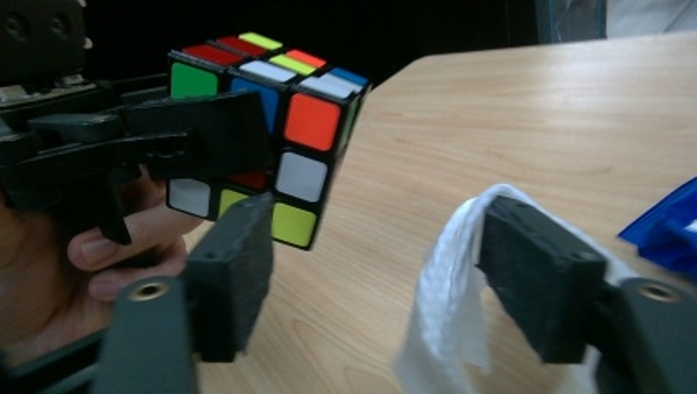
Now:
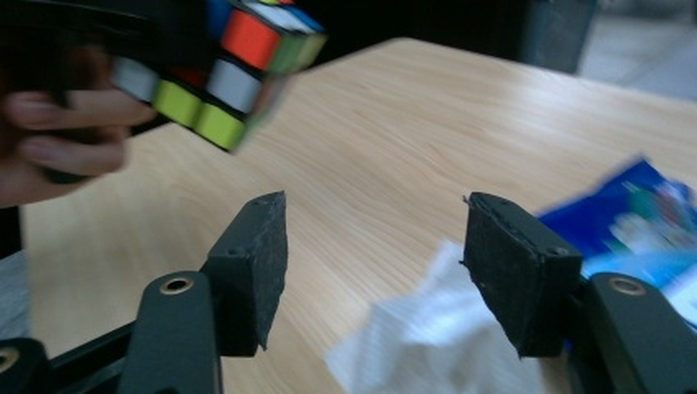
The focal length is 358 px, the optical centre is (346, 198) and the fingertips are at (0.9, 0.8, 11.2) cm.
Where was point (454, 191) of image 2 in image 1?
[537, 194]
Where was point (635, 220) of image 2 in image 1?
out of view
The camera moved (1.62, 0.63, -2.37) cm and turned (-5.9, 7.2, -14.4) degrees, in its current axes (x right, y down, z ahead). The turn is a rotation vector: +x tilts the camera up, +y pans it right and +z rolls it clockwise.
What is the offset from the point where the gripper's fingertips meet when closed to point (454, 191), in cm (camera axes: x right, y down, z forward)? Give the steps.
Match in image 1: (537, 194)
Lens distortion: small
With the camera's turn undone = (537, 194) rotated by (5.9, -7.2, 14.4) degrees = (483, 198)
Disparity in x = 483 - 454 = 29 px
Pixels from centre = 483 - 346 = 137 px
Depth = (focal length × move right - pixels from centre × move ahead) / disparity = (358 × 1.62 - 137 × (-2.37)) / 29 = (579.96 - (-324.69)) / 29 = 904.65 / 29 = 31.2 cm
Right of the camera = (x - centre x) × depth / focal length = (454 - 346) × 31.2 / 358 = 9.4 cm
Down from the camera = (y - centre y) × depth / focal length = (191 - 198) × 31.2 / 358 = -0.6 cm
From the fingertips = (right, down, depth) - fingertips = (9.4, -0.6, 31.2) - (0.9, 0.8, 11.2) = (8.5, -1.4, 20.0) cm
Is that point where the fingertips would close? no
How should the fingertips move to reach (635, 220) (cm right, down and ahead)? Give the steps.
Match in image 1: out of view, so can't triangulate
Depth ≈ 20.6 cm
Right of the camera ≈ 16.8 cm
Down from the camera ≈ 1.3 cm
From the fingertips = (right, down, depth) - fingertips = (16.8, 1.3, 20.6) - (0.9, 0.8, 11.2) = (15.9, 0.5, 9.4) cm
Is that point where the fingertips would close? no
